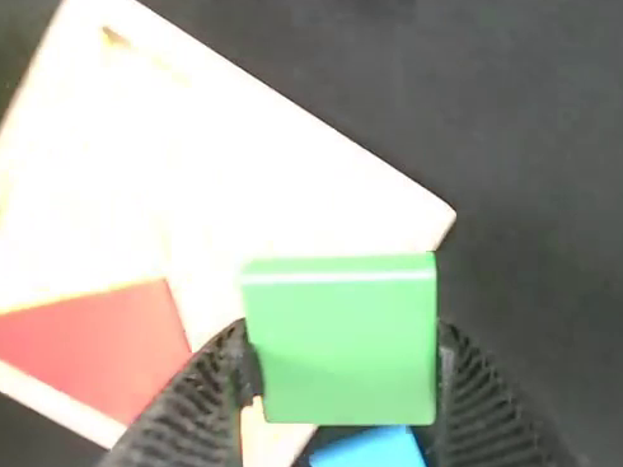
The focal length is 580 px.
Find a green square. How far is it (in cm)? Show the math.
Location: (338, 334)
Opposite edges: (252, 343), (436, 338)
Apparent size = sqrt((436 - 252)^2 + (343 - 338)^2) = 184 px
Actual size ≈ 3.8 cm
Depth = focal length * actual size / apparent size = 580 * 3.8 / 184 = 12.0 cm
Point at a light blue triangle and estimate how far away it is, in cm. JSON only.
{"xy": [376, 463], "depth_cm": 18.6}
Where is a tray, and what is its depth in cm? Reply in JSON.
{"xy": [223, 208], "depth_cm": 17.3}
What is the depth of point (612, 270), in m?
0.19
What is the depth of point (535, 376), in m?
0.19
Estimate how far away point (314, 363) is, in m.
0.12
